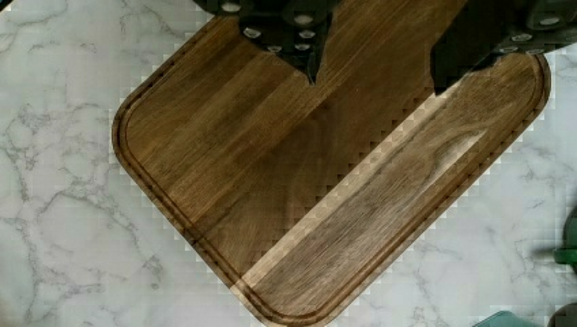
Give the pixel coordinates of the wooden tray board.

column 327, row 169

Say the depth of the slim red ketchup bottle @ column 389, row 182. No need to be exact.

I can't tell, because I don't see any slim red ketchup bottle.

